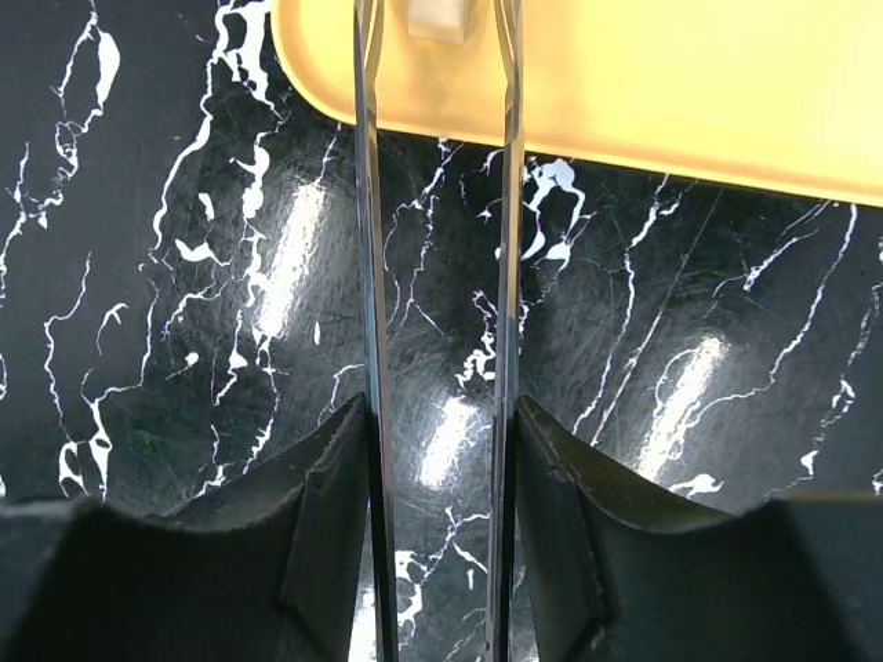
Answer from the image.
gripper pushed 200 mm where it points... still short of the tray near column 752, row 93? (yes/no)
no
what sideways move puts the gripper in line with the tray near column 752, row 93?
The lateral move that lines the hand up with the tray near column 752, row 93 is 115 mm right.
